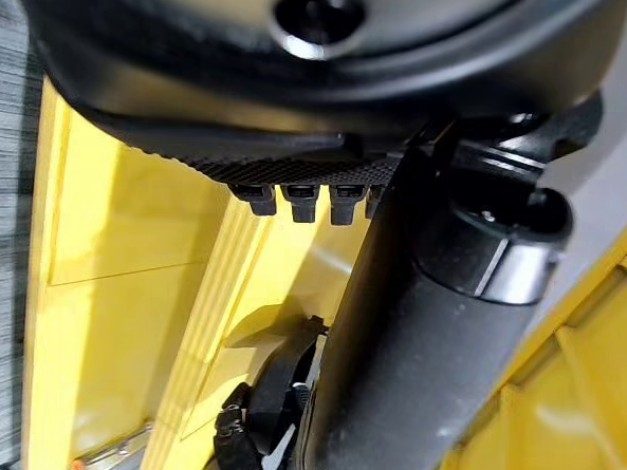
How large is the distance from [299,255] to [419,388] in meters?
0.345

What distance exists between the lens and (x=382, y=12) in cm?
4.4

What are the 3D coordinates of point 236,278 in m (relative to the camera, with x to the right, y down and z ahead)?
(-0.083, 0.047, 0.351)

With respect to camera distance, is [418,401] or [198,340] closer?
[418,401]

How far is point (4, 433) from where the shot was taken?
0.932 meters

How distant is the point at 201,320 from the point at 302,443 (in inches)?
12.55

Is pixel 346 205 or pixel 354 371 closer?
pixel 354 371

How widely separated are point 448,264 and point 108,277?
0.774m

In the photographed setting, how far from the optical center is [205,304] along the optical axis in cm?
39.2

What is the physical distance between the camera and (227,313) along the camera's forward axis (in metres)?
0.372

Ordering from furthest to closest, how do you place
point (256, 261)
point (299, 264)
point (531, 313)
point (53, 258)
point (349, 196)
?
point (53, 258) → point (299, 264) → point (256, 261) → point (349, 196) → point (531, 313)

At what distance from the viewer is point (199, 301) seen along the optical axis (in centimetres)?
40.2

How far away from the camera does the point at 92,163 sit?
556 millimetres

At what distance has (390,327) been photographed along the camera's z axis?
0.214 ft

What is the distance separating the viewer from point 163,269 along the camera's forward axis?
0.787 meters

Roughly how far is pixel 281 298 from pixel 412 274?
394 millimetres

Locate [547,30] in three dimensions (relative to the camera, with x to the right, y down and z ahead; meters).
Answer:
(0.031, -0.027, 0.042)

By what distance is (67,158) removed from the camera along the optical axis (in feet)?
1.732

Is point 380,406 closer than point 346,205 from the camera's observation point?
Yes

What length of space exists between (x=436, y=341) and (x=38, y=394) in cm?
95.1

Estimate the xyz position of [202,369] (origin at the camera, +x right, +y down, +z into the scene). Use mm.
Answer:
(-139, 169, 409)

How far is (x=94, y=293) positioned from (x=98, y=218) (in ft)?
0.581

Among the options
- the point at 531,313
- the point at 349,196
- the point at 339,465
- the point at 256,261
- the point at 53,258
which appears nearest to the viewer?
the point at 531,313
